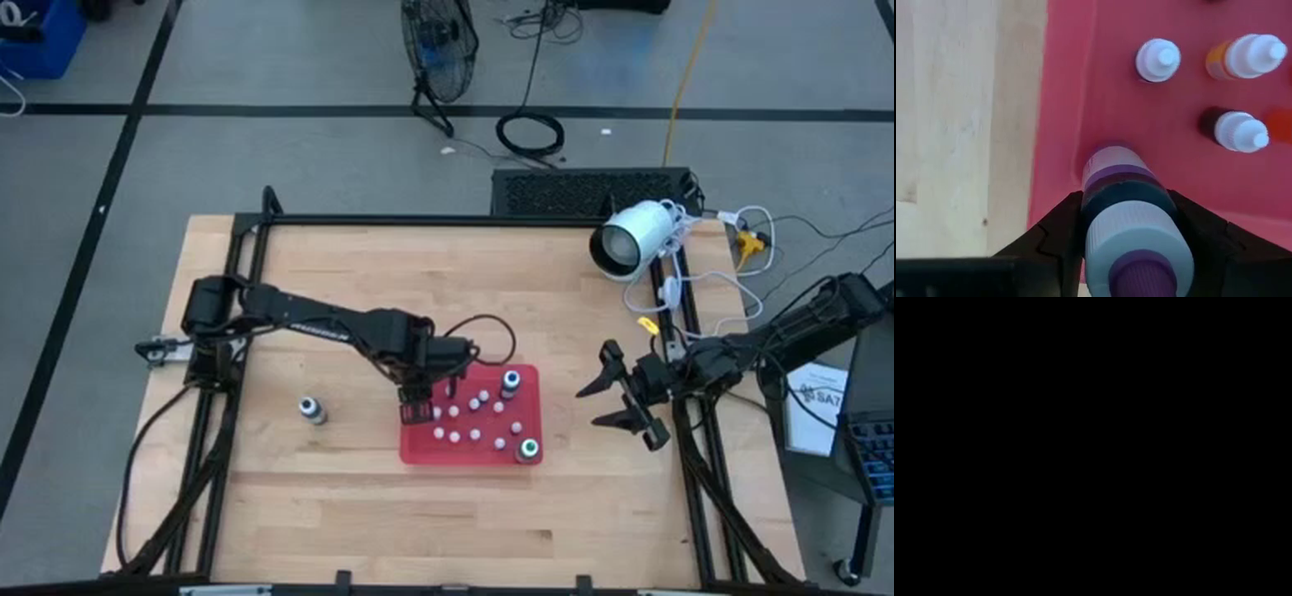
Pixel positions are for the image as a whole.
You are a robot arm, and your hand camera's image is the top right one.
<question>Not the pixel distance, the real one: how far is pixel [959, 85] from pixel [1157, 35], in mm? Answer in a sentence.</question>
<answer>The real-world distance between pixel [959, 85] and pixel [1157, 35] is approximately 114 millimeters.</answer>
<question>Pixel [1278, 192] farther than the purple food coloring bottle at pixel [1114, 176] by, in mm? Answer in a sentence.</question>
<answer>Behind the purple food coloring bottle at pixel [1114, 176], at a greater camera distance, sits pixel [1278, 192], by 73 millimeters.</answer>
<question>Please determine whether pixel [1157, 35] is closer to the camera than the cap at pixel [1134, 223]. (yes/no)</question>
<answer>no</answer>
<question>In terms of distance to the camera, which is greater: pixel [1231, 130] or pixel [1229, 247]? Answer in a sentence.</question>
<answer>Between pixel [1229, 247] and pixel [1231, 130], the one that lies farther from the camera is pixel [1231, 130].</answer>
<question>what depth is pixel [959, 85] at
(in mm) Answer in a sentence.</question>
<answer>The camera sees pixel [959, 85] at a depth of 154 millimeters.</answer>
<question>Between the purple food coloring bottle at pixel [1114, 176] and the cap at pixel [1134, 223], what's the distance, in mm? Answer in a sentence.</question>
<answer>The segment joining the purple food coloring bottle at pixel [1114, 176] and the cap at pixel [1134, 223] has a length of 25 millimeters.</answer>
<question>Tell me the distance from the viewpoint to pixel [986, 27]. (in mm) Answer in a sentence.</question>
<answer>The camera's distance to pixel [986, 27] comes out to 145 millimeters.</answer>
